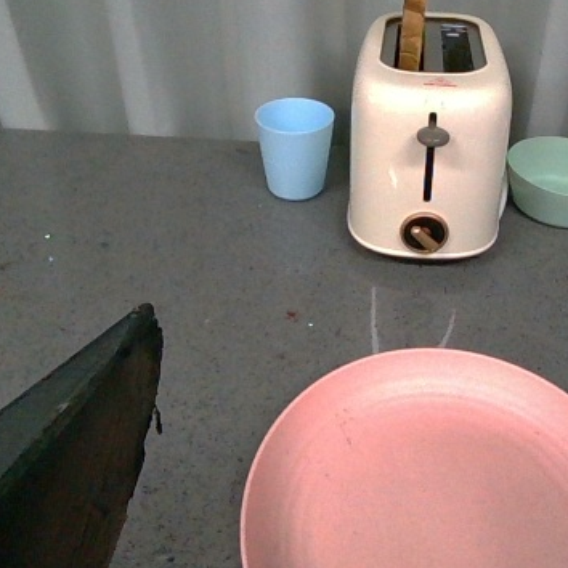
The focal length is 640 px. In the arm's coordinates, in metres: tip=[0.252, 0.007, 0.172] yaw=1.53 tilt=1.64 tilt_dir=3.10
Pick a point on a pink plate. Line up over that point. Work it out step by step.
Pink plate: pixel (454, 464)
Spot straight below the gripper: below the image
Gap right in the image ≈ 0.053 m
Gap up in the image ≈ 0.199 m
Image right, in the arm's axes = (cos(yaw), sin(yaw)) = (cos(1.53), sin(1.53)) = (0.041, 0.999)
Image up, in the arm's axes = (-sin(yaw), cos(yaw)) = (-0.999, 0.041)
Move = gap right * image right + gap up * image up = 0.053 * (0.041, 0.999) + 0.199 * (-0.999, 0.041) = (-0.197, 0.061) m
New position = tip + move = (0.252, 0.007) + (-0.197, 0.061) = (0.055, 0.068) m
Length of the move = sqrt((-0.197)^2 + 0.061^2) = 0.206 m
Lined up before the move (within 0.02 m)? 0.206 >= 0.02, so no
